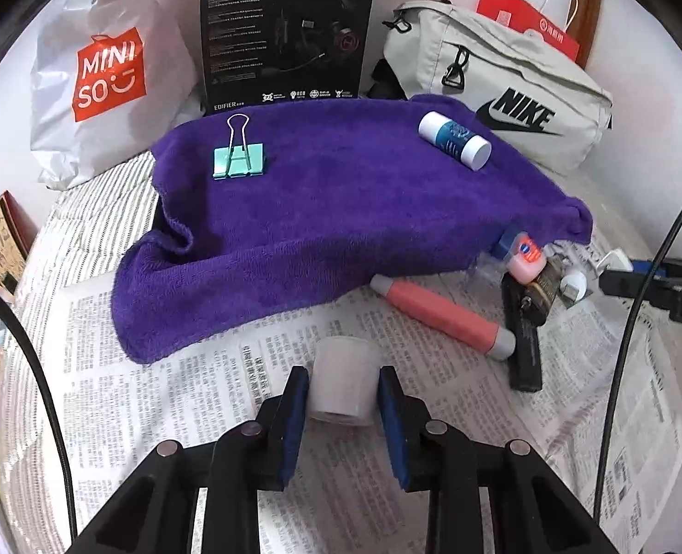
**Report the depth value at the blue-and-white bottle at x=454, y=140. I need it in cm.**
24.5cm

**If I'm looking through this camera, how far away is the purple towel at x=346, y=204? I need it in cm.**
19.6cm

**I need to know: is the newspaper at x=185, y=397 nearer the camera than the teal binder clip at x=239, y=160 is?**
Yes

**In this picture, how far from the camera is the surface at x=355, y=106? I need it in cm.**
26.6cm

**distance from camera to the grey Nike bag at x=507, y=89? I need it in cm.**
26.3cm

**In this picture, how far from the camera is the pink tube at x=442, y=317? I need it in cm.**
13.9cm

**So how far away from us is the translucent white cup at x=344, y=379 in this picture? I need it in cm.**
9.7cm

